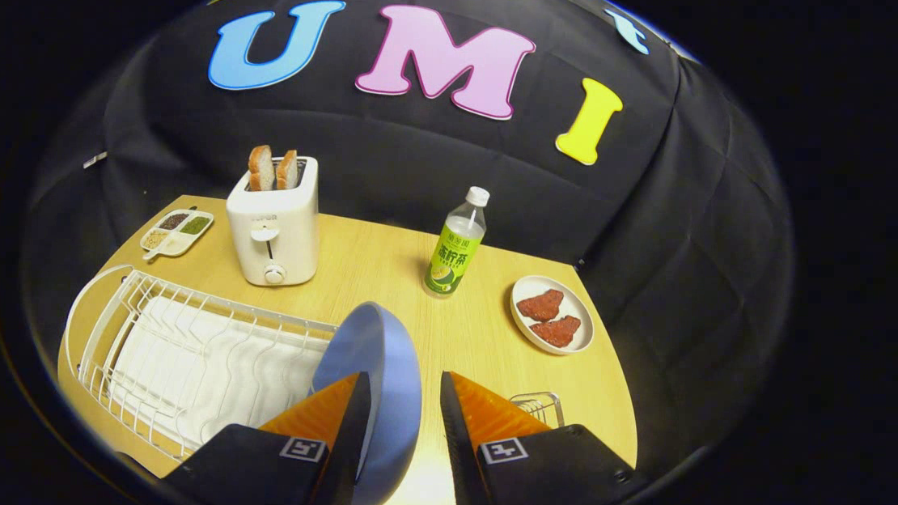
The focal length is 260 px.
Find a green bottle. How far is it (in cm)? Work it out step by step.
Location: (462, 235)
Edges: (440, 235), (476, 249)
Size in pixels = sqrt((476 - 440)^2 + (249 - 235)^2) = 39 px
Real size ≈ 5.4 cm
Distance from the camera = focal length * real size / size in pixels = 260 * 5.4 / 39 = 36.0 cm
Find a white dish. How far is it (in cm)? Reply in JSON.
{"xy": [531, 287], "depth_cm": 48.5}
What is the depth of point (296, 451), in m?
0.06
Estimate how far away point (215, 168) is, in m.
0.44
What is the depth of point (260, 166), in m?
0.28
